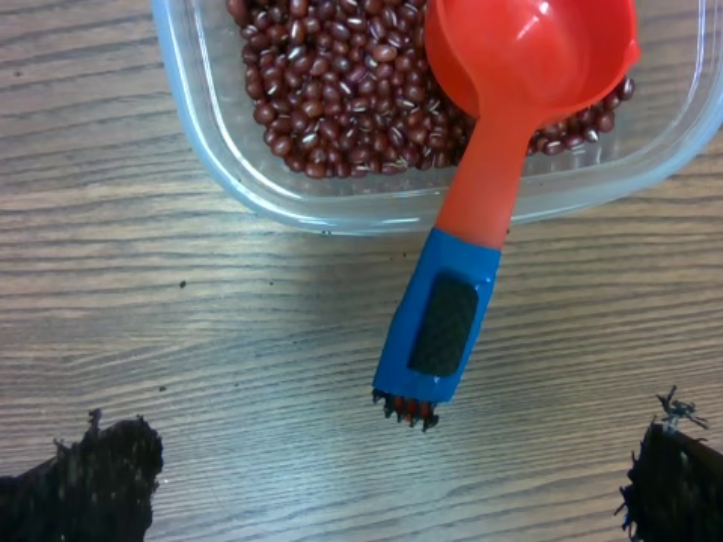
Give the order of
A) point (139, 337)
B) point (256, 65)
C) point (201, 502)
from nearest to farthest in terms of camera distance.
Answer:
point (256, 65) → point (139, 337) → point (201, 502)

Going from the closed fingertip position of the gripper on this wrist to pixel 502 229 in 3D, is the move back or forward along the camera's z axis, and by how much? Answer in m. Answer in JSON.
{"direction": "forward", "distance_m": 0.039}

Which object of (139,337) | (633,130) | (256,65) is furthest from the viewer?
(139,337)

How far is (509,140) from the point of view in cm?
13.4

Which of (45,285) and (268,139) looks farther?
(45,285)

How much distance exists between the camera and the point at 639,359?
0.23 metres

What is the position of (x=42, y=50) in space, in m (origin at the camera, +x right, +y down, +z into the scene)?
(-0.122, -0.085, 0.198)

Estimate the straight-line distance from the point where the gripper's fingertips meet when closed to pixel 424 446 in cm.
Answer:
15.7

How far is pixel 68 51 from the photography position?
198 mm

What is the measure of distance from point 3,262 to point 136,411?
85mm

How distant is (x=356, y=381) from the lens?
23.2 centimetres

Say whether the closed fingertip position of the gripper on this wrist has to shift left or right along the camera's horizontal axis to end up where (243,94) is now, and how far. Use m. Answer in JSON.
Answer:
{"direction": "left", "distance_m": 0.046}

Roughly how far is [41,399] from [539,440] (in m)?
0.24

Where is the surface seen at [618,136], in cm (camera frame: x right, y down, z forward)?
(11.1, -5.8, 20.2)

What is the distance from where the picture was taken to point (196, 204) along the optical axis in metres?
0.21

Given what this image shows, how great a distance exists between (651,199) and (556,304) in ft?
0.21

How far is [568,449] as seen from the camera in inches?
9.49

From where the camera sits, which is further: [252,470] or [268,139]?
[252,470]

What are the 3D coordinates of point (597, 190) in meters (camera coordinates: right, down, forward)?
(0.069, -0.024, 0.138)

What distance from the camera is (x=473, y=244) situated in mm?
131

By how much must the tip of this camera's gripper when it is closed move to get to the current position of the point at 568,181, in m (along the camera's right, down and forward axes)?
(0.053, -0.061, 0.045)

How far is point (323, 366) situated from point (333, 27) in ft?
0.47

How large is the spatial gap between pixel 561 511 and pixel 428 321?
0.613 feet

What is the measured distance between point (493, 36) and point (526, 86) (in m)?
0.02

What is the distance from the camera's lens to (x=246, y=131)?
0.17 m

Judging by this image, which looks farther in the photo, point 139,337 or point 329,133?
point 139,337

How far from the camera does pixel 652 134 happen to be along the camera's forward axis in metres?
0.20
